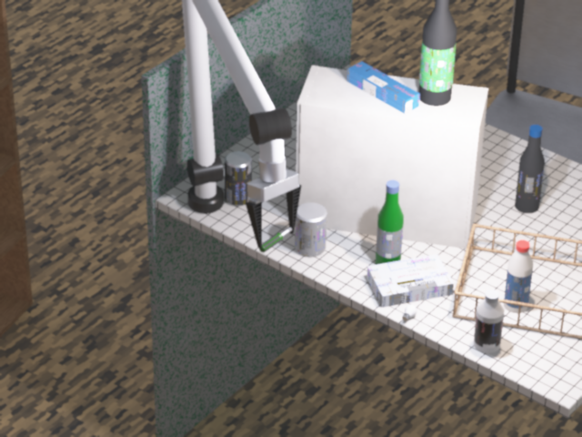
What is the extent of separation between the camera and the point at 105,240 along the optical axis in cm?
572.7

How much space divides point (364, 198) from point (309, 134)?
20.9 centimetres

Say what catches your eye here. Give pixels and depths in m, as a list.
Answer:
- bottle (518, 277): 4.090 m
- can (310, 229): 4.251 m

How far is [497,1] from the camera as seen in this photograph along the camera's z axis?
22.696ft

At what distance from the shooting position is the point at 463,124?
13.575 feet

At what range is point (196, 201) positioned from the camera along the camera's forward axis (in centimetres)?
441.3

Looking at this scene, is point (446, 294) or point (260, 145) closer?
point (260, 145)

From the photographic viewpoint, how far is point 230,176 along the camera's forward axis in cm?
440.3

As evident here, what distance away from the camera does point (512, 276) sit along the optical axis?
4.097 m

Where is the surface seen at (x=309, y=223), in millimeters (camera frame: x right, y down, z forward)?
(43, 12, 4240)

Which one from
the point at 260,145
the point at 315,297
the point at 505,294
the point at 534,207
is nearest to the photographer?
the point at 260,145

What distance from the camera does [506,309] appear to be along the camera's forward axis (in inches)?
163.83

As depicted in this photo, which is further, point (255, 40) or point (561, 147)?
point (561, 147)

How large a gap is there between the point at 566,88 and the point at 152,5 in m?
1.950

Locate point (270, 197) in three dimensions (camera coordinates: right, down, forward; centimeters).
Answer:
(-4.3, -4.5, 385.4)

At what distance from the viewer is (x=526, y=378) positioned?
3.982m

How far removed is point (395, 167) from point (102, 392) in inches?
53.60

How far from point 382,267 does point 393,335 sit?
3.927ft
